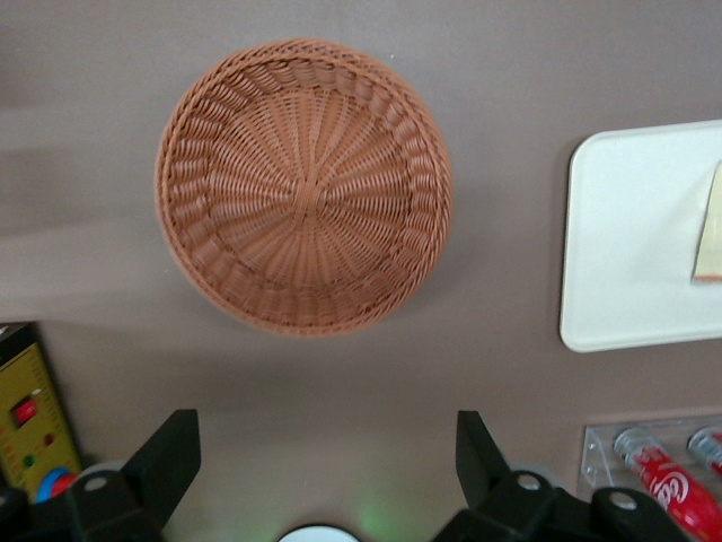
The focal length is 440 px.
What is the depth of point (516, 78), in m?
0.45
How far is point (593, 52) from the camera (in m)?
0.44
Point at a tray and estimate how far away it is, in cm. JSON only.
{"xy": [632, 237], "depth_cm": 51.2}
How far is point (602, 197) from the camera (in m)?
0.49
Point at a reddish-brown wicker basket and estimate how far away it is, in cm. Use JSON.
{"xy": [306, 186], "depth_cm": 46.7}
